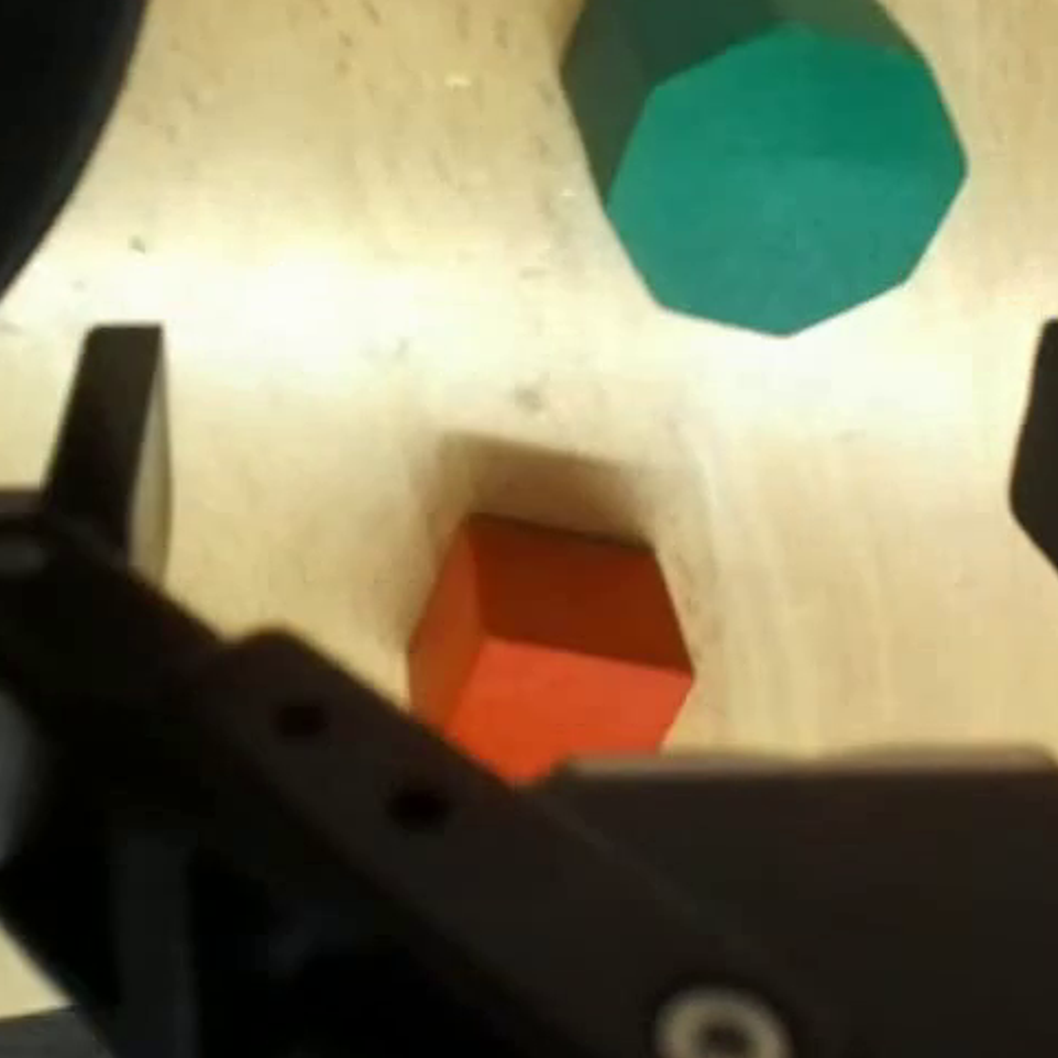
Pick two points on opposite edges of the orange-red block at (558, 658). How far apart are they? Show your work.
True span ≈ 4.2 cm
Endpoints: (417, 631), (691, 685)
Apparent span = √((691 − 417)² + (685 − 631)²) = 279 px
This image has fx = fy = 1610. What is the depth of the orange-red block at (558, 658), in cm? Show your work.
Distance from the camera = focal length × true span / apparent span = 1610 × 4.2 / 279 = 24.2 cm
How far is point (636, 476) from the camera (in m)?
0.24
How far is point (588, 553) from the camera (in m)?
0.24
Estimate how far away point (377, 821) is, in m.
0.08
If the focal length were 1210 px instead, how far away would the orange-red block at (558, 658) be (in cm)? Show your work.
Distance from the camera = focal length × true span / apparent span = 1210 × 4.2 / 279 = 18.2 cm
